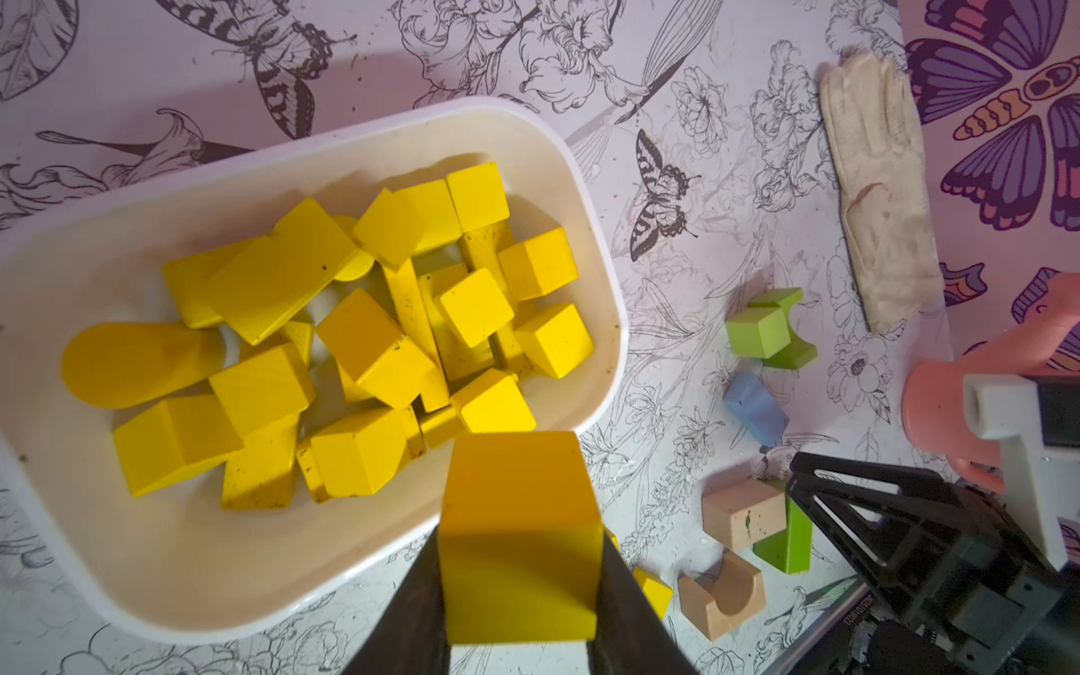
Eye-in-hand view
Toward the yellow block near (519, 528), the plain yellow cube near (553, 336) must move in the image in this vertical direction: down.
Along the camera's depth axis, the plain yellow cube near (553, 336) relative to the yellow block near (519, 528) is farther.
